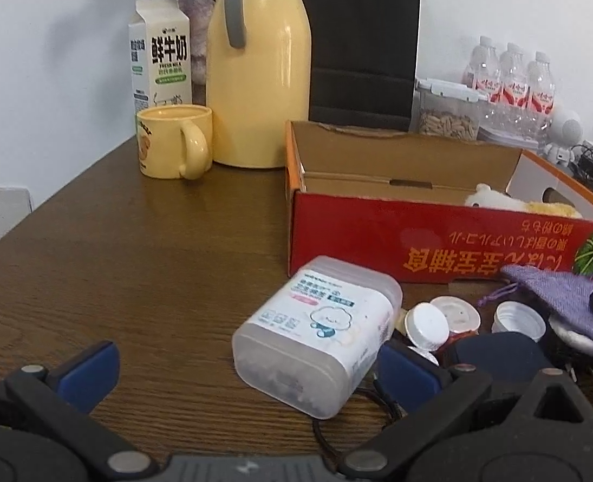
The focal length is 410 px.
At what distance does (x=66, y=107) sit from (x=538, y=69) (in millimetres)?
972

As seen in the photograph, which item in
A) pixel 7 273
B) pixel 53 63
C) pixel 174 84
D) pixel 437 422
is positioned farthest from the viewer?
pixel 53 63

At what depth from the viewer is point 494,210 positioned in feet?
0.911

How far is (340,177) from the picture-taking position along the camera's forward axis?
503mm

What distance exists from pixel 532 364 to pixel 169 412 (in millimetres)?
203

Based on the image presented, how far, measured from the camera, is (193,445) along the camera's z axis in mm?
174

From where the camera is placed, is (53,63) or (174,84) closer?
(174,84)

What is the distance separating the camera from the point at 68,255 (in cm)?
31.2

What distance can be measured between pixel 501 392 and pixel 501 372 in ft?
0.417

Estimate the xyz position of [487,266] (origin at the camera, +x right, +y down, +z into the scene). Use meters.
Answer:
(0.157, 0.020, 0.305)

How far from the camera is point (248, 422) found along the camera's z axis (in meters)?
0.192

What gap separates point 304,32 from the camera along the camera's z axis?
475mm

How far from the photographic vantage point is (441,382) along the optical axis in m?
0.101

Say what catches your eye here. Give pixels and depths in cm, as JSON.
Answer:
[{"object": "brown wooden table", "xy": [154, 229], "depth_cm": 36.1}, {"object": "whole yellow mug", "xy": [173, 143], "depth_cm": 44.8}]

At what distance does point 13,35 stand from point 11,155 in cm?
29.4

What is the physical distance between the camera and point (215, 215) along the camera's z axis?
0.394 m

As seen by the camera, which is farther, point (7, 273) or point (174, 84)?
point (174, 84)

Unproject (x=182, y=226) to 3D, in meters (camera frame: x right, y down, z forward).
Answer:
(-0.107, -0.014, 0.371)
